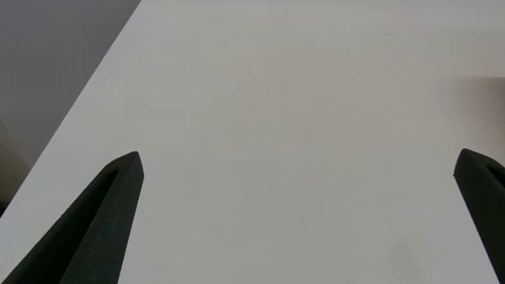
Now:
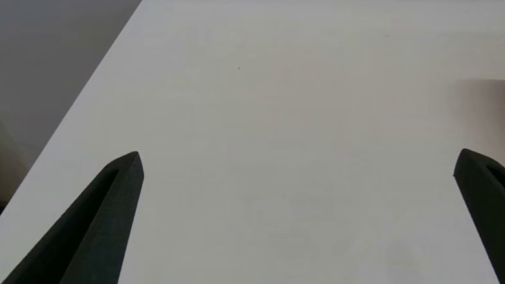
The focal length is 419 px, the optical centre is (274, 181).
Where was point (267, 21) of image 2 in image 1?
[267, 19]
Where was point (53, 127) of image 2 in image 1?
[55, 127]
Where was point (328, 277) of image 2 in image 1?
[330, 278]
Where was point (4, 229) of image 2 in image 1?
[3, 231]
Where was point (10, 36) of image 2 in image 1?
[10, 37]
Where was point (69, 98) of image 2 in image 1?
[70, 98]
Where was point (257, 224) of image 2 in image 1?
[257, 225]
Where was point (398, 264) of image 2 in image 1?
[400, 264]
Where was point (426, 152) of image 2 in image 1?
[428, 151]
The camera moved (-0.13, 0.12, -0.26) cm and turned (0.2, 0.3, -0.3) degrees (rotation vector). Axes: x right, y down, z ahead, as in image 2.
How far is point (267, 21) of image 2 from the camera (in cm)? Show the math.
Same point in image 1: (267, 19)
Lens distortion: small
Corrected for the turn = (267, 19) rotated by (-0.2, -0.3, 0.3) degrees = (266, 21)
Shift in x = 266 - 267 = -1 px, too small to triangulate
Depth ≈ 58.1 cm
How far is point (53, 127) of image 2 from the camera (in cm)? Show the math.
Same point in image 1: (55, 127)
Lens distortion: small
Corrected for the turn = (55, 127) rotated by (-0.2, -0.3, 0.3) degrees = (53, 127)
Shift in x = 53 - 53 = 0 px, too small to triangulate
Depth ≈ 89.0 cm
